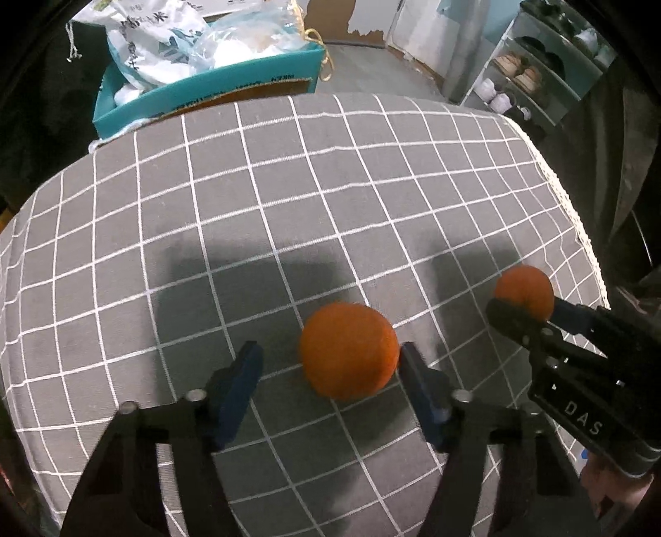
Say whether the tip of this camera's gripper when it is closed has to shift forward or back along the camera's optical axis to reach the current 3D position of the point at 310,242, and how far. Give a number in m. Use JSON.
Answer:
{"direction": "forward", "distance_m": 0.022}

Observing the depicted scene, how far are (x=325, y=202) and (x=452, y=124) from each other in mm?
171

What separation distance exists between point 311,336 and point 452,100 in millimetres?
1463

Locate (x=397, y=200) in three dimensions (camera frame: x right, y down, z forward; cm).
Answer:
(5.0, -5.7, 17.5)

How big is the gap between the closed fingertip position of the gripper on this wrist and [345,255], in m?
0.056

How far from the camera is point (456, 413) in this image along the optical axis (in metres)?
0.067

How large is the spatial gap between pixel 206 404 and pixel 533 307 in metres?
0.170

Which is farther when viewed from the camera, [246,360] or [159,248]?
[159,248]

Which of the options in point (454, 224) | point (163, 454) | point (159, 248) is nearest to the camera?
point (163, 454)

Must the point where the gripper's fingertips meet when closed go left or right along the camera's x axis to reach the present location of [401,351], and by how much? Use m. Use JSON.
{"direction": "right", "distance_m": 0.032}

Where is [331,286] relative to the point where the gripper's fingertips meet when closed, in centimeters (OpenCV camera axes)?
(0.2, -3.0, 1.7)

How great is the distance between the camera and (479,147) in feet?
0.681

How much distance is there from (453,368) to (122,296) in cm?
21.1

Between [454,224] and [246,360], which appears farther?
[454,224]

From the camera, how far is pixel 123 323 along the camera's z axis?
11.0 cm

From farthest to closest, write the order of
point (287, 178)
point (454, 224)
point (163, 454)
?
point (454, 224)
point (287, 178)
point (163, 454)

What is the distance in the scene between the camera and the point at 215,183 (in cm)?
14.6

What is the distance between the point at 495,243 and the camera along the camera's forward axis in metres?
0.184

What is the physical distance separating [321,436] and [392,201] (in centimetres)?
15.9

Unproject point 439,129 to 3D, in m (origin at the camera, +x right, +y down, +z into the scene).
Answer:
(0.106, -0.143, 0.196)

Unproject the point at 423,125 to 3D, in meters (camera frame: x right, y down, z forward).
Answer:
(0.088, -0.141, 0.192)

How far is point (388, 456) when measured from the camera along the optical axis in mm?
117

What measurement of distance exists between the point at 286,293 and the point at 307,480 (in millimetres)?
108

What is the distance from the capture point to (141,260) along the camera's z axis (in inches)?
4.86

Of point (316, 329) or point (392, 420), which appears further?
point (392, 420)

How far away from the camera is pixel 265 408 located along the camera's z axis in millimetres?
118

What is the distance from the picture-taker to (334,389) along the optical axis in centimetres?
9.6
